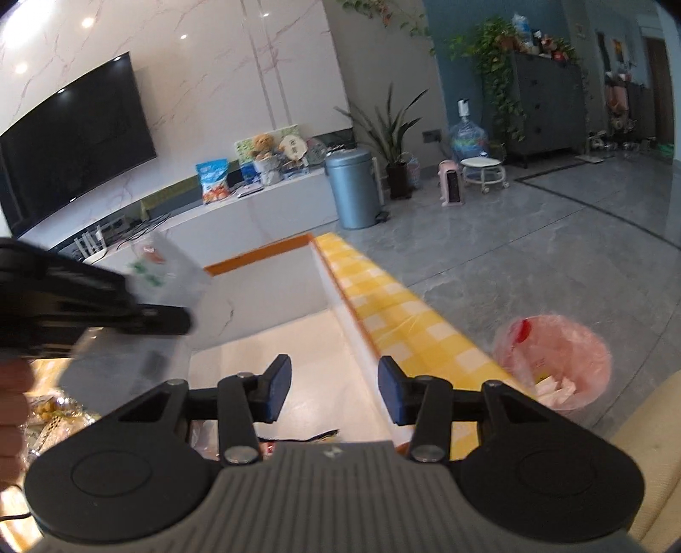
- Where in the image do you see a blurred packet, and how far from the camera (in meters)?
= (x=166, y=272), 0.2 m
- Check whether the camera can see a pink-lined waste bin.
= Yes
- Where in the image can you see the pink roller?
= No pink roller visible
